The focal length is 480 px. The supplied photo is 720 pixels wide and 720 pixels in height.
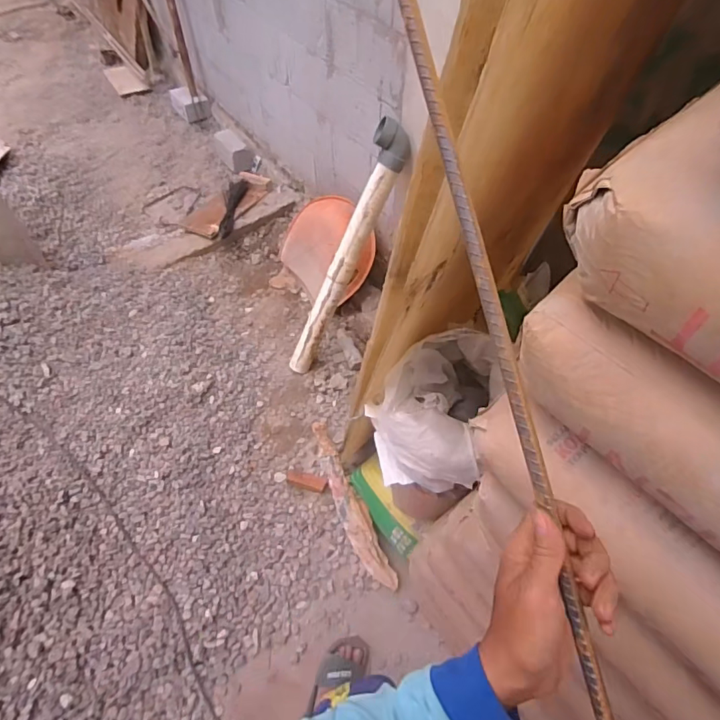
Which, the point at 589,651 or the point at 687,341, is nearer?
the point at 687,341

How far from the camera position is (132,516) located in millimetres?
1389

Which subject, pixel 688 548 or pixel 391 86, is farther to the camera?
pixel 391 86

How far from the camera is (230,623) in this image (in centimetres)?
130.7

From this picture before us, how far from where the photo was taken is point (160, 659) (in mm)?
1211

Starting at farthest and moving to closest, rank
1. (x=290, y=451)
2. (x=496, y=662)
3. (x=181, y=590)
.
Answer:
1. (x=290, y=451)
2. (x=181, y=590)
3. (x=496, y=662)

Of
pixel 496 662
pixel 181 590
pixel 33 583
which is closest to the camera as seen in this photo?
pixel 496 662

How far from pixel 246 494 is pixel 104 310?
2.952 ft

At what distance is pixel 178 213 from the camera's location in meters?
2.46

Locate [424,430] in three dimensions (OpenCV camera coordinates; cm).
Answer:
(11.9, 13.2, 87.6)

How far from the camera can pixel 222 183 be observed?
100.75 inches

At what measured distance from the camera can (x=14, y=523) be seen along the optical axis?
4.081 ft

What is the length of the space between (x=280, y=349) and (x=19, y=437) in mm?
896

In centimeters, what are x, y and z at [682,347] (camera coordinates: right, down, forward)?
(21.8, -0.8, 31.5)

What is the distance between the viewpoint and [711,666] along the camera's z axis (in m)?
0.43

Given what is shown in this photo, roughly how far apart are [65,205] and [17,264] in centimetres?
82.3

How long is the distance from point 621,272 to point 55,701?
4.643 feet

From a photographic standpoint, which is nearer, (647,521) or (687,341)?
(687,341)

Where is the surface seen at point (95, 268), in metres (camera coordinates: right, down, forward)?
(-1.201, -0.416, 2.211)

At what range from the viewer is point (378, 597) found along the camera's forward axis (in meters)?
1.37

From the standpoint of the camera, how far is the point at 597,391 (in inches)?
15.47

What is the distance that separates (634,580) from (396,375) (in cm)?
54.3

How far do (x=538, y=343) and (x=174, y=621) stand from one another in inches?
50.21
